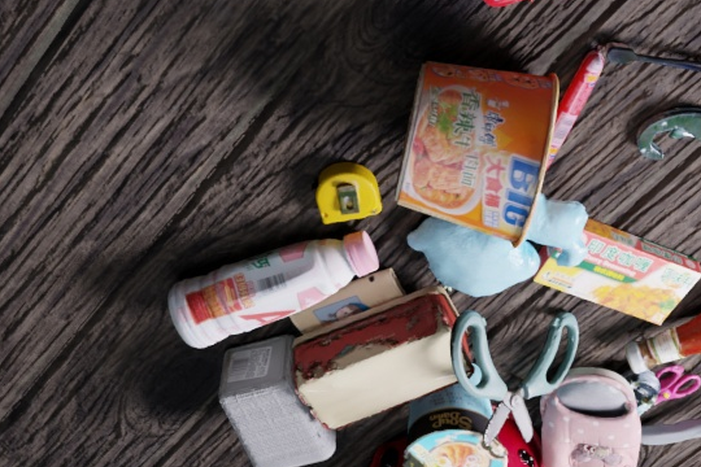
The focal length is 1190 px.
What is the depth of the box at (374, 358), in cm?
118.2
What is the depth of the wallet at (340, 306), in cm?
120.4
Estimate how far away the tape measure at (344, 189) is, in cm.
108.6
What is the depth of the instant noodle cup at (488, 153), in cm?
99.7
